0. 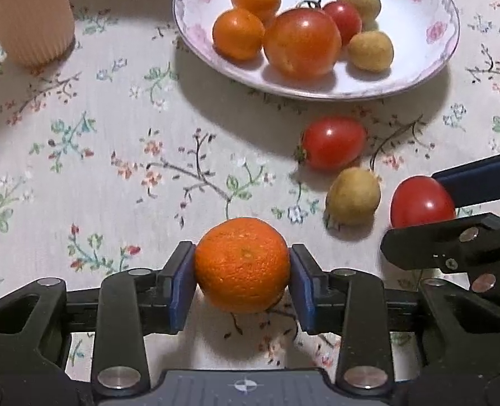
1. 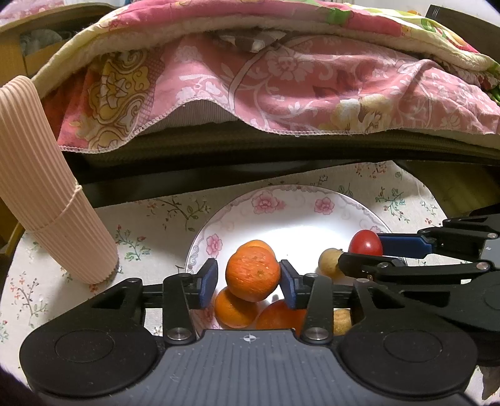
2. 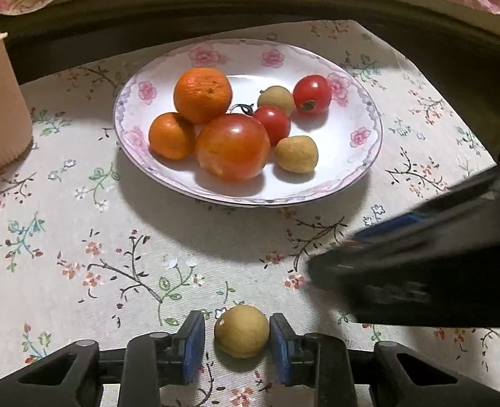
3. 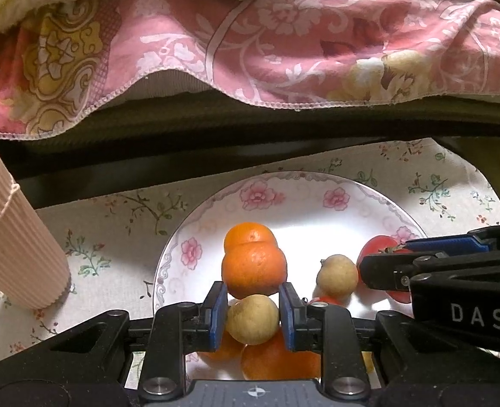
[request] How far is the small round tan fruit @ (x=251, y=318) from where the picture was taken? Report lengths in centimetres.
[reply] ~14.3 cm
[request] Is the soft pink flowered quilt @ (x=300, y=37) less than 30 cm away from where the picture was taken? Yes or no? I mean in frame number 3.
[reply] yes
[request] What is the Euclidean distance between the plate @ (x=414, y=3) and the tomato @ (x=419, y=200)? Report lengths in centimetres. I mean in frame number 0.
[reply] ~16.9 cm
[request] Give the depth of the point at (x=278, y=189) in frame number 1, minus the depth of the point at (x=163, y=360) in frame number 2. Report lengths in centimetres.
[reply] 12.6 cm
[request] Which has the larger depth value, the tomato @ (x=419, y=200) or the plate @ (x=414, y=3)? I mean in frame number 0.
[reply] the plate
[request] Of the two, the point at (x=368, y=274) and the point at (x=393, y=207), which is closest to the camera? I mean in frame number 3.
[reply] the point at (x=368, y=274)
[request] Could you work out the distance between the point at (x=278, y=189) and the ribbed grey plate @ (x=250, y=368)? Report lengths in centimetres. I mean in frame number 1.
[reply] ~18.7 cm
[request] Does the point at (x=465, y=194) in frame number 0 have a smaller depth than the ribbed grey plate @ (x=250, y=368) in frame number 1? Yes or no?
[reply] no
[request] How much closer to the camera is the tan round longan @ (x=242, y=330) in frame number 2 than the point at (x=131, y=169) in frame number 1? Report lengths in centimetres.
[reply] 6.9 cm
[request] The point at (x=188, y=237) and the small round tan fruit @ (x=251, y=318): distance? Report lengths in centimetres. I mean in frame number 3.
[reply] ~8.1 cm
